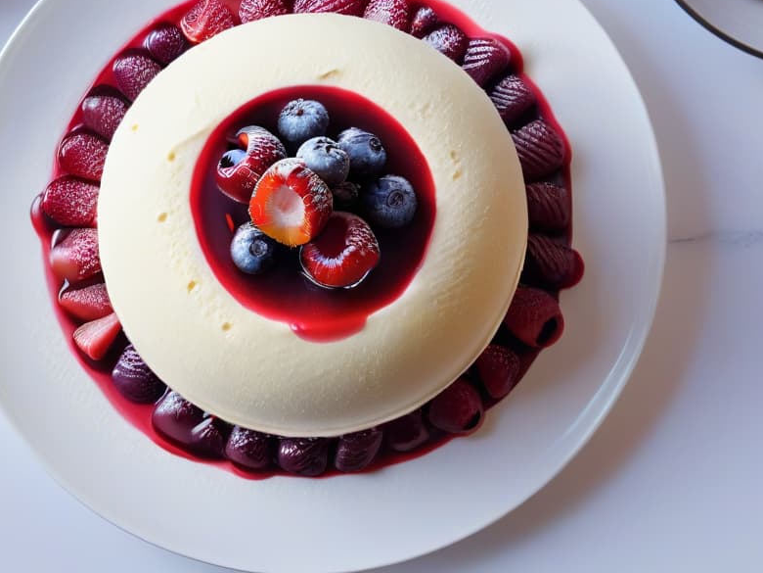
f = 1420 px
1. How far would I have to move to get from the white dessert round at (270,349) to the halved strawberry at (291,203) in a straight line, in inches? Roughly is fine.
2 inches.
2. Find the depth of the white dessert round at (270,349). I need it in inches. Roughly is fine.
18 inches.
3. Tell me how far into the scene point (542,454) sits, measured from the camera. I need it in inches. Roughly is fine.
21 inches.
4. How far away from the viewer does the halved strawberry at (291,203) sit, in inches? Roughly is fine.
17 inches.
